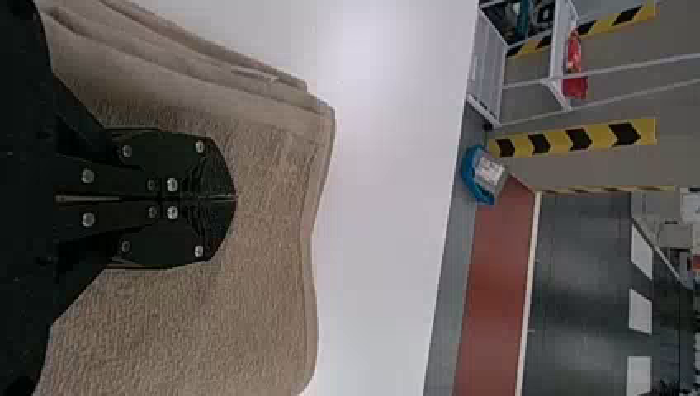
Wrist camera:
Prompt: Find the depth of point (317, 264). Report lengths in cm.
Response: 28.1

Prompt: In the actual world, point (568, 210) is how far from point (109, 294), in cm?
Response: 373.0

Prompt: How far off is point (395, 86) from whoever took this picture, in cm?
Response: 35.1

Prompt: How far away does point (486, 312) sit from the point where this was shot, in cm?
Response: 213.7

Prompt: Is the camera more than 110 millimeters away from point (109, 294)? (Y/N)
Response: Y

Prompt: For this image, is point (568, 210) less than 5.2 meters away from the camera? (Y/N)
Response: Y

